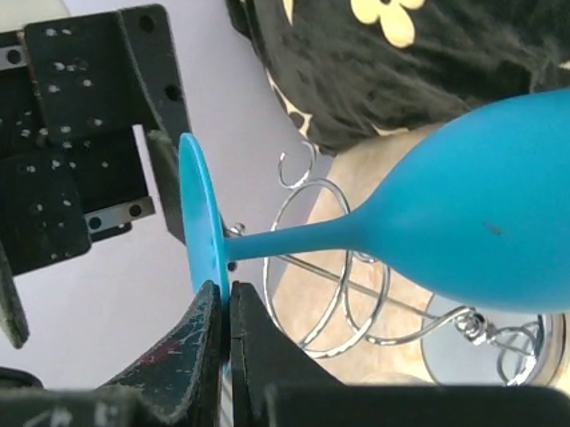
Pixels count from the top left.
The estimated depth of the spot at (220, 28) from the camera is 32.1in.
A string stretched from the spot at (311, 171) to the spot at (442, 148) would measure 29.2in.
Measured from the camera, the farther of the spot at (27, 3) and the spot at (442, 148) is the spot at (27, 3).
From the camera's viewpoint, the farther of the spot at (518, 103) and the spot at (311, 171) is the spot at (311, 171).
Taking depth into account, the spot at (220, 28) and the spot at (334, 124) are 9.6in apart.
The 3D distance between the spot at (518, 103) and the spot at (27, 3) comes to 7.7in.
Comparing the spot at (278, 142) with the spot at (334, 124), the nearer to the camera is the spot at (334, 124).
